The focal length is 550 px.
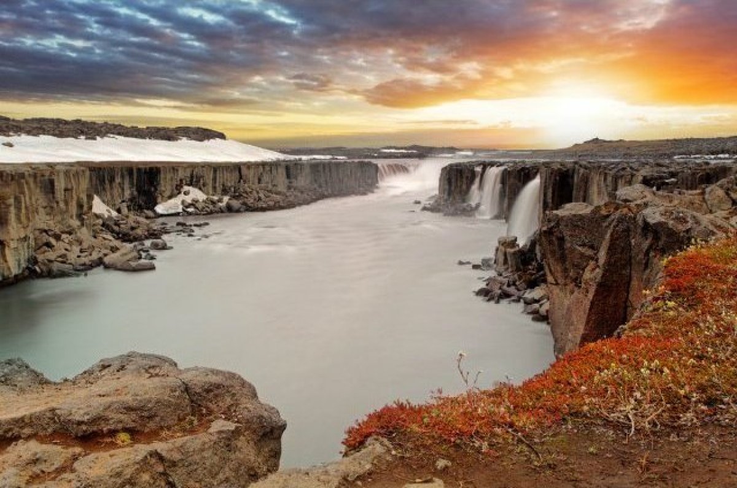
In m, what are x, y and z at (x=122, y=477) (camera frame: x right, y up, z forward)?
(-2.38, -2.26, 5.36)

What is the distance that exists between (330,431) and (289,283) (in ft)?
48.7

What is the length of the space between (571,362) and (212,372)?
16.6 feet

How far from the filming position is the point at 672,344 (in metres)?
7.59

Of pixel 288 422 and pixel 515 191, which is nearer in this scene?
pixel 288 422

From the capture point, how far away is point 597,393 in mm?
6832

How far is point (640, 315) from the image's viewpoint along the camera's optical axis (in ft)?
30.1

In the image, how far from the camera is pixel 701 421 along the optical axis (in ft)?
20.2

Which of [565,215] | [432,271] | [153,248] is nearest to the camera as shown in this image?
[565,215]

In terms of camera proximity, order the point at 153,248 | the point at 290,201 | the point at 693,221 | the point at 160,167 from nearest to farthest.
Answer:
1. the point at 693,221
2. the point at 153,248
3. the point at 160,167
4. the point at 290,201

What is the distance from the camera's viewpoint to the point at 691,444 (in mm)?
5754

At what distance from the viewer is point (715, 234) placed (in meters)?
11.5

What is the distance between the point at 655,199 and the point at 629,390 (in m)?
10.8

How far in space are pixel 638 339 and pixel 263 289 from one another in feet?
63.5

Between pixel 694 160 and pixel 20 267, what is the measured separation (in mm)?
54845

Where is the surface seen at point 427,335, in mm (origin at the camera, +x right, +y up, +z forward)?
(1929, -2979, 18062)

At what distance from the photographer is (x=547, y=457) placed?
18.8 ft

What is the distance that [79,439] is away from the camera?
6156mm

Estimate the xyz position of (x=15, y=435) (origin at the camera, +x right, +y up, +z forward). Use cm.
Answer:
(-383, -208, 603)

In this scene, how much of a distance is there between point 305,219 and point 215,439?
47843 millimetres

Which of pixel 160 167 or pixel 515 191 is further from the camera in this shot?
pixel 160 167

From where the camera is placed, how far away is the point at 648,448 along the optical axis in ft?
19.0

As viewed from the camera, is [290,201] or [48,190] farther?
[290,201]
